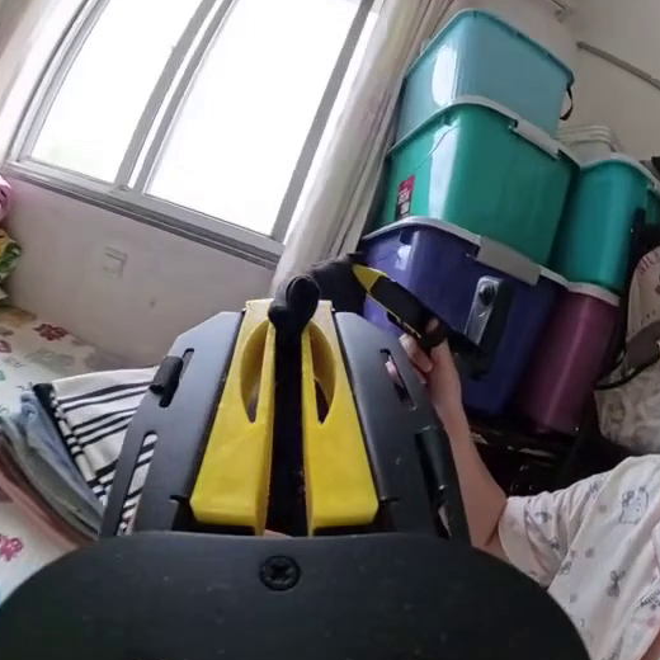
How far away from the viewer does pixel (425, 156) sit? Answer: 86.1 centimeters
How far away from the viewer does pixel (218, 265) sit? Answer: 123.9 centimeters
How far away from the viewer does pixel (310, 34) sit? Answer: 136.6 centimeters
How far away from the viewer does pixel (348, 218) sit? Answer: 112.6 centimeters
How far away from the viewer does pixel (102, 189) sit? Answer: 120.6 centimeters
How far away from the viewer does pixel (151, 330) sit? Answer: 125.2 centimeters
